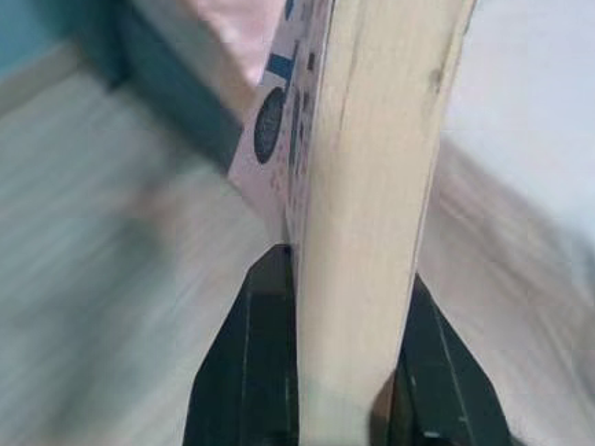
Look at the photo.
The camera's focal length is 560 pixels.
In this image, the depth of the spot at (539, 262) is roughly 45 cm.
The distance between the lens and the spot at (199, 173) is 85 cm.
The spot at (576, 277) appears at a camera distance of 44 cm.
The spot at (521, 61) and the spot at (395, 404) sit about 50 cm from each other.
